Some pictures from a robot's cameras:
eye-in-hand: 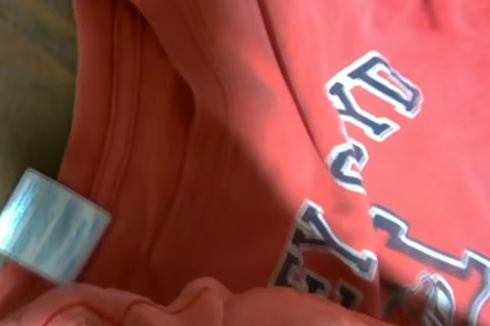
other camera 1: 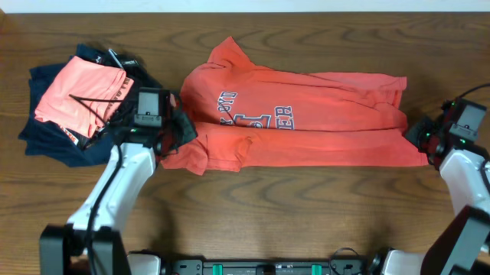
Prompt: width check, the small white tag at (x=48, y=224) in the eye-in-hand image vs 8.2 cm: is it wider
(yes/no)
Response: no

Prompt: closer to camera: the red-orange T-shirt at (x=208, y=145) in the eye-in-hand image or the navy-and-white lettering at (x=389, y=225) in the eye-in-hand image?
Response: red-orange T-shirt

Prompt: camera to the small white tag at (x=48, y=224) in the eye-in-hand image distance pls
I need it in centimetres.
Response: 15.8

